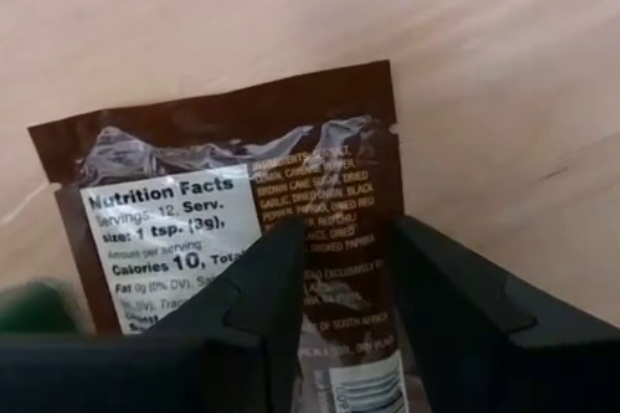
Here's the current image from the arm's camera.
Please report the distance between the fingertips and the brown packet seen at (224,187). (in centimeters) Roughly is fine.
Roughly 3 centimeters.
